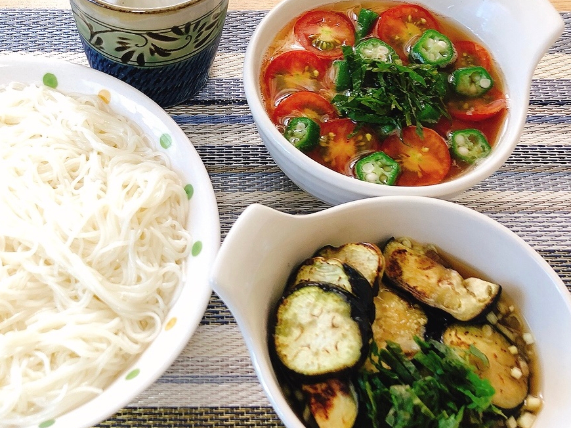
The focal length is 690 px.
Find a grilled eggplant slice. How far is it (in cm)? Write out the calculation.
Position in the image: (436, 281)
Edge pixels: (385, 255), (488, 307)
Size in pixels = sqrt((488 - 385)^2 + (307 - 255)^2) = 115 px
Actual size ≈ 4.4 cm
Depth = focal length * actual size / size in pixels = 690 * 4.4 / 115 = 26.4 cm
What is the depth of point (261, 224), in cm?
24.4
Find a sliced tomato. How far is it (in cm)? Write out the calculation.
Position in the image: (419, 156)
Edge pixels: (388, 137), (446, 174)
Size in pixels = sqrt((446 - 388)^2 + (174 - 137)^2) = 69 px
Actual size ≈ 3.0 cm
Depth = focal length * actual size / size in pixels = 690 * 3.0 / 69 = 30.0 cm
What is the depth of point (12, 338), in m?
0.27
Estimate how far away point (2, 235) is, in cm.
28.4
